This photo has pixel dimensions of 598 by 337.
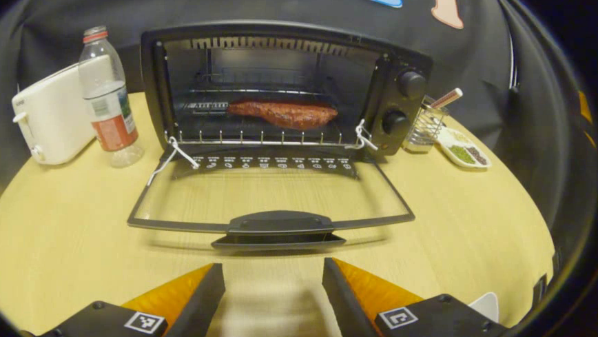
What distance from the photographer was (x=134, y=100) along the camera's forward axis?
17.20 inches

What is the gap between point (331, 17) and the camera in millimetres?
464

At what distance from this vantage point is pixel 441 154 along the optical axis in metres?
0.414

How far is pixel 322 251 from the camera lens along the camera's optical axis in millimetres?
208

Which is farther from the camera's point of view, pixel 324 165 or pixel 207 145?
pixel 324 165

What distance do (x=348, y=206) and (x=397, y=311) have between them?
0.196m

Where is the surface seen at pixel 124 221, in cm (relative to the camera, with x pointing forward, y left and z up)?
(18.8, 19.8, -7.1)

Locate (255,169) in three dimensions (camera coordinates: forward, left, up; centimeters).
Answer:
(29.4, 5.8, -0.2)

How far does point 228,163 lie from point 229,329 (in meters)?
0.227

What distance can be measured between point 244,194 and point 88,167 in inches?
11.10

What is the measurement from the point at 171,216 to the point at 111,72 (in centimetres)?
22.1

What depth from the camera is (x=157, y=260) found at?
6.44 inches

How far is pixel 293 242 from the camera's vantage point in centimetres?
18.7

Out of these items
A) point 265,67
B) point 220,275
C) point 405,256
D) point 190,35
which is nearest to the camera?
point 220,275

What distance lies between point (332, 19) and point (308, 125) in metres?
0.454

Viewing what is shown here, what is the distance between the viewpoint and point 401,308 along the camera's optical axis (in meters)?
0.070

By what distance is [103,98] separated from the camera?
0.176 meters

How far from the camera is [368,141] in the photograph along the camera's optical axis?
291 millimetres

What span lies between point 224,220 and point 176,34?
0.770 ft

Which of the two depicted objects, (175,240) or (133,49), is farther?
(133,49)

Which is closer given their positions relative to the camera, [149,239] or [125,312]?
[125,312]

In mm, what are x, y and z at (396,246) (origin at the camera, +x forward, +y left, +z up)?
(224, -116, -100)

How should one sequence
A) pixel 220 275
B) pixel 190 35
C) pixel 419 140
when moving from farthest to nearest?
pixel 419 140
pixel 190 35
pixel 220 275
